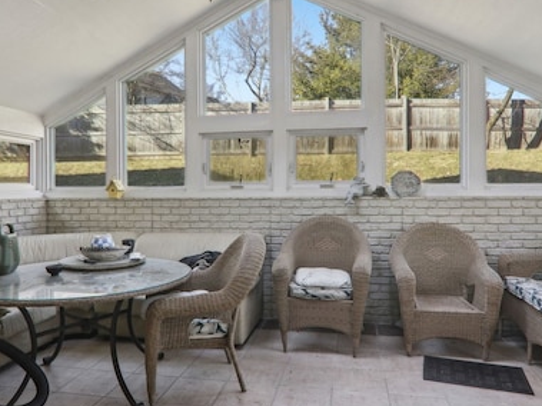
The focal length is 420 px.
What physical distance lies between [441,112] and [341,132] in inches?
38.3

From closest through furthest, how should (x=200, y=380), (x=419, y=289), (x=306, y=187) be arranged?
(x=200, y=380), (x=419, y=289), (x=306, y=187)

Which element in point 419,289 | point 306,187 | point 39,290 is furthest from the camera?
point 306,187

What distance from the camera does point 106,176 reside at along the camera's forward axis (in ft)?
15.2

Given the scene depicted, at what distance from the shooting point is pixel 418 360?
3072 mm

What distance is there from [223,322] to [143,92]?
301 centimetres

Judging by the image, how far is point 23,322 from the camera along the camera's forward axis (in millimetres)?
3028

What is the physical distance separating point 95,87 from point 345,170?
2.88 meters

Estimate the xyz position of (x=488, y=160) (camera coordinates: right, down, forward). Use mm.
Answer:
(2069, -404, 3959)

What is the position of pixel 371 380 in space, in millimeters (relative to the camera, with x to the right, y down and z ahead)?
(658, 1166, 2768)

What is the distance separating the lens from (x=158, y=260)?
2926 mm

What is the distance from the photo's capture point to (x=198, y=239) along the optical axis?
4029 millimetres

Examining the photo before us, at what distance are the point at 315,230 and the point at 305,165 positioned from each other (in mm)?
757

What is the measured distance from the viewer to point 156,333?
2.43 m

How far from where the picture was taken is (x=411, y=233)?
3664 mm

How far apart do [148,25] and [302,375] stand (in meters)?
3.46

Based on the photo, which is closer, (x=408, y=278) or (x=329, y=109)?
(x=408, y=278)

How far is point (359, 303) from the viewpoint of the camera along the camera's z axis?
3.15 metres

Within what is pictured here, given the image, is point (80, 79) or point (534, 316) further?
point (80, 79)

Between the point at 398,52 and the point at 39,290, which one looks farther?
the point at 398,52

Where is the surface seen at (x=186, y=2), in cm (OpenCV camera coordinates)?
(-81, -194, 398)

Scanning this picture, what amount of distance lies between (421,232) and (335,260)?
792 millimetres

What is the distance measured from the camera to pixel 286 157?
4236 millimetres
